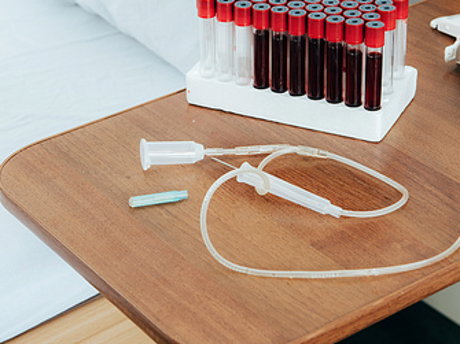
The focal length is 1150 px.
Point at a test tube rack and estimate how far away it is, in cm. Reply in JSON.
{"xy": [304, 107], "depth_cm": 88.9}
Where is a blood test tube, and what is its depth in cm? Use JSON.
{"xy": [390, 44], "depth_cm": 86.9}
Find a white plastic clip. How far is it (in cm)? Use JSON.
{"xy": [457, 32], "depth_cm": 100.3}
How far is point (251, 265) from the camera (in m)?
0.762
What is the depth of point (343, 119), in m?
0.878
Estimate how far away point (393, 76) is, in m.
0.904
